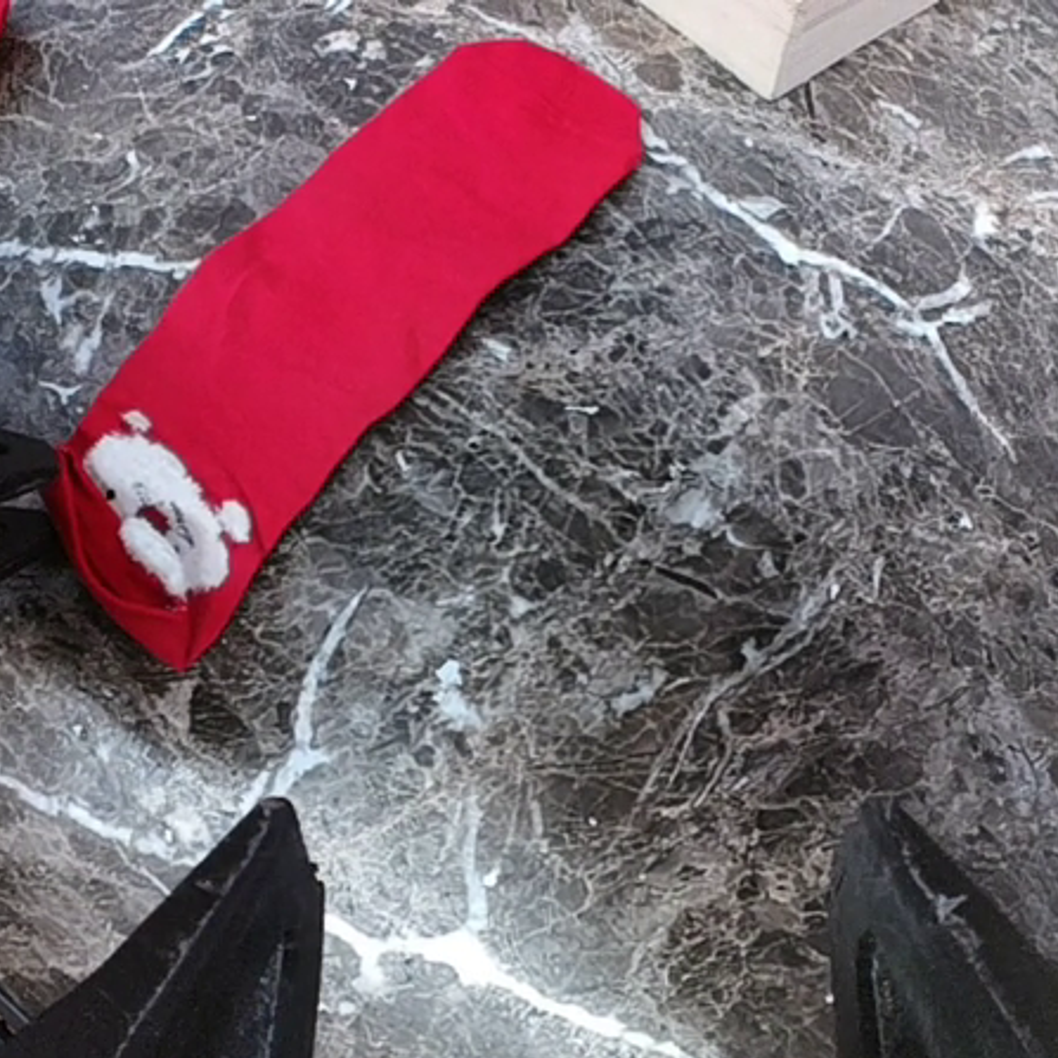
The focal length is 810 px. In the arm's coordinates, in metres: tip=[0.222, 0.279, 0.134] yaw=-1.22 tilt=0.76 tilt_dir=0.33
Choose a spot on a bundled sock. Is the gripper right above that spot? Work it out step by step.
Bundled sock: pixel (318, 318)
Where the gripper would land: (573, 762)
Error right in the picture ≈ -0.071 m
Error up in the picture ≈ 0.118 m
Picture right, in the arm's axes = (cos(yaw), sin(yaw)) = (cos(-1.22), sin(-1.22)) = (0.344, -0.939)
Picture up, in the arm's axes = (-sin(yaw), cos(yaw)) = (0.939, 0.344)
Move = error right * picture right + error up * picture up = -0.071 * (0.344, -0.939) + 0.118 * (0.939, 0.344) = (0.086, 0.107) m
New position = tip + move = (0.222, 0.279) + (0.086, 0.107) = (0.308, 0.386) m
Length of the move = sqrt(0.086^2 + 0.107^2) = 0.137 m
Lined up (within 0.02 m)? 0.137 >= 0.02, so no
